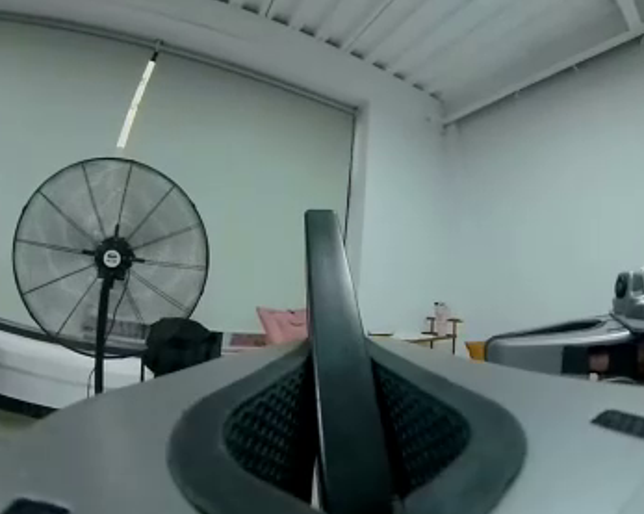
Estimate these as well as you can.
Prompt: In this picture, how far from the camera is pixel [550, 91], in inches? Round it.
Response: It's roughly 61 inches from the lens.

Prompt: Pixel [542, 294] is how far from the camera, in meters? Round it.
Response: Close to 1.70 meters.

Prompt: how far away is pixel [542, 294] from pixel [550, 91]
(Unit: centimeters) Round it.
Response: ~159 centimeters

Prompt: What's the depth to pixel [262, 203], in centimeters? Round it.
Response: About 194 centimeters from the camera.

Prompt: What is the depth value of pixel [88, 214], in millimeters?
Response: Roughly 880 millimeters from the viewpoint.

